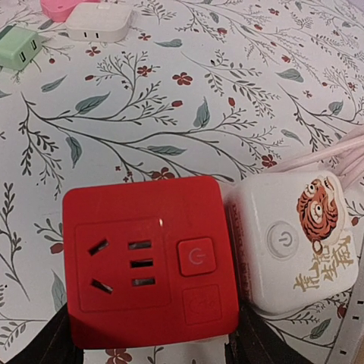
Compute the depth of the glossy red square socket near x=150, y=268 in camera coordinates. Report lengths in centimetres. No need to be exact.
8 centimeters
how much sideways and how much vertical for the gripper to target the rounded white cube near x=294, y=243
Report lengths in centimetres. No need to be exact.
5 centimeters right and 3 centimeters up
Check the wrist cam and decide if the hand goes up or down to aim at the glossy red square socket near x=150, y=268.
up
